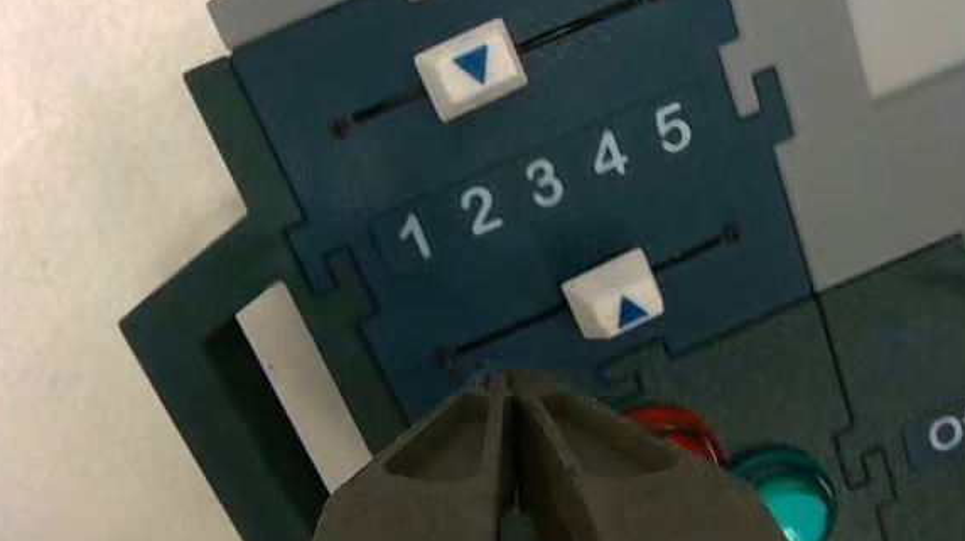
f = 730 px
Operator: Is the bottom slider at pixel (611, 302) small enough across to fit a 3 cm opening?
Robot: Yes.
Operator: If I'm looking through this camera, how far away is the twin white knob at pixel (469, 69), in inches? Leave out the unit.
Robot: 5.4
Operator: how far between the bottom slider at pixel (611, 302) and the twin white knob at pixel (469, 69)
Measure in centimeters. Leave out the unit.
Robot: 5.6
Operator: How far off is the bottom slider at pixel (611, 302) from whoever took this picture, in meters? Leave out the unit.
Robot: 0.152
